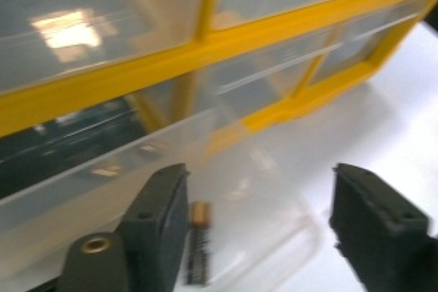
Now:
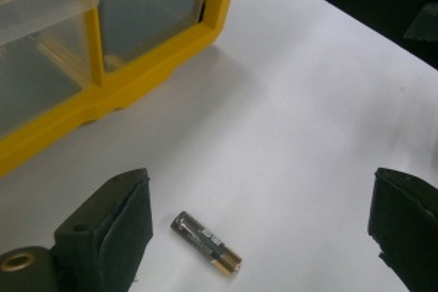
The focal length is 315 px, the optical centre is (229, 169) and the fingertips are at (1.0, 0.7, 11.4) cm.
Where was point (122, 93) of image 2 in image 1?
[307, 106]
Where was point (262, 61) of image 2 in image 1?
[405, 102]
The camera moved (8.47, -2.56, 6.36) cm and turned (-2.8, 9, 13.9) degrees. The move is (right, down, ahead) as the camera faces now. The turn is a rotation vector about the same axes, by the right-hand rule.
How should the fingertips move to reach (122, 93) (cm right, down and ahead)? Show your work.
Match in image 1: (307, 106)
Lens distortion: small
Corrected for the turn = (307, 106) rotated by (2.8, -9, -13.9) degrees = (238, 81)
Disparity in x = 238 - 122 = 116 px
Pixels from centre = 238 - 229 = 9 px
Depth = (focal length × move right - pixels from centre × move ahead) / disparity = (315 × 8.47 - 9 × 6.36) / 116 = (2668.05 - 57.24) / 116 = 2610.81 / 116 = 22.5 cm
Right of the camera = (x - centre x) × depth / focal length = (122 - 229) × 22.5 / 315 = -7.6 cm
Down from the camera = (y - centre y) × depth / focal length = (93 - 169) × 22.5 / 315 = -5.4 cm
From the fingertips = (right, down, depth) - fingertips = (-7.6, -5.4, 22.5) - (1.0, 0.7, 11.4) = (-8.6, -6.1, 11.1) cm
If I closed now, would that point be between the fingertips? no
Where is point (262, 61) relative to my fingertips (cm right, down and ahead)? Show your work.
Match in image 1: (405, 102)
Lens distortion: small
Corrected for the turn = (405, 102) rotated by (2.8, -9, -13.9) degrees = (326, 58)
Disparity in x = 326 - 262 = 64 px
Pixels from centre = 326 - 229 = 97 px
Depth = (focal length × move right - pixels from centre × move ahead) / disparity = (315 × 8.47 - 97 × 6.36) / 64 = (2668.05 - 616.92) / 64 = 2051.13 / 64 = 32.0 cm
Right of the camera = (x - centre x) × depth / focal length = (262 - 229) × 32.0 / 315 = 3.4 cm
Down from the camera = (y - centre y) × depth / focal length = (61 - 169) × 32.0 / 315 = -11.0 cm
From the fingertips = (right, down, depth) - fingertips = (3.4, -11.0, 32.0) - (1.0, 0.7, 11.4) = (2.4, -11.7, 20.6) cm
If I closed now, would that point be between the fingertips? no
